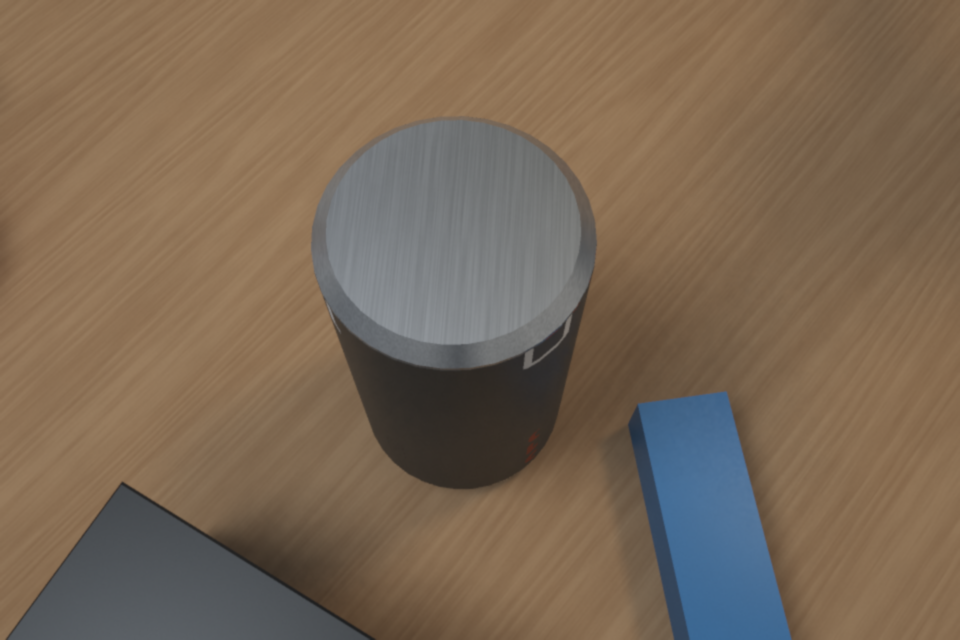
Please tell me the depth of the can at (x=456, y=292) as seen from the camera. Use centimetres.
approximately 20.7 cm
For this image, determine the depth of the surface at (x=231, y=599). Use centimetres.
approximately 22.6 cm
What depth does the camera see the surface at (x=168, y=521) at in centimetres?
approximately 23.4 cm
Is the surface at (x=658, y=297) nearer the camera than the surface at (x=472, y=223) is? Answer yes or no.
no
Distance of the surface at (x=180, y=508) from the lens in centimetres?
approximately 31.0 cm
What's the distance between the surface at (x=482, y=583) and the can at (x=456, y=292) in centimetres?
approximately 13.0 cm
For the log: distance between the surface at (x=472, y=223) and the surface at (x=168, y=521) in centimetres?
approximately 10.6 cm
how far is it the surface at (x=839, y=637) to the surface at (x=180, y=508)
Use centimetres.
approximately 21.5 cm
